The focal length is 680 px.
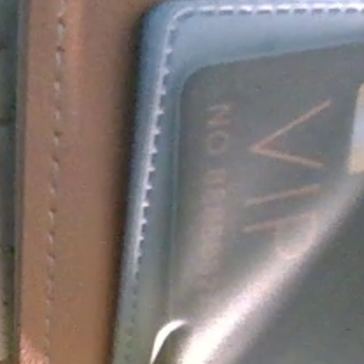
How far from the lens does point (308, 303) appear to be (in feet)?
0.296

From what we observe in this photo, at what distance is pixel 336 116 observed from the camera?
3.27 inches

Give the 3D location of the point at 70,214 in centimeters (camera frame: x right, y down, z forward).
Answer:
(-1.2, 0.4, 7.5)

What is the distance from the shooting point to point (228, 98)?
0.076 m

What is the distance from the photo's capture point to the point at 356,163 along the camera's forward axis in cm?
8.6

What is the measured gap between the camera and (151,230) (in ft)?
0.254

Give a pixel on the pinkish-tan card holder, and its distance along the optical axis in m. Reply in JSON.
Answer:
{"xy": [67, 202], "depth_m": 0.074}

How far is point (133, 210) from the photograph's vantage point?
0.249 feet

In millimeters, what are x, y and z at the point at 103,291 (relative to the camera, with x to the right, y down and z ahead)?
(-9, 13, 80)

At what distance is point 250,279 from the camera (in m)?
0.085

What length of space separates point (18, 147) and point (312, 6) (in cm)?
3.6

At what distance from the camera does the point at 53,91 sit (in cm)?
7.0
